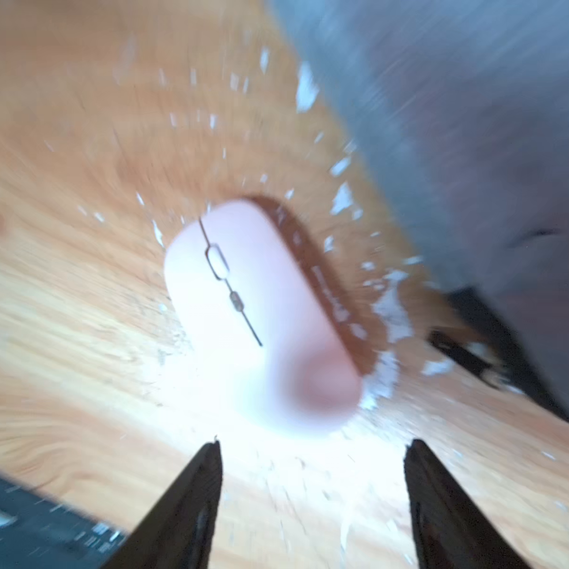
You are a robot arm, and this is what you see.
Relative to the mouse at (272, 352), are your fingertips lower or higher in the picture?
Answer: lower
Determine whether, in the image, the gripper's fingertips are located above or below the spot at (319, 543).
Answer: above
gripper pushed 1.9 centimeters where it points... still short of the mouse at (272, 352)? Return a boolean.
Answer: true
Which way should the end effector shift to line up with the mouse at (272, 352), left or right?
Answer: left
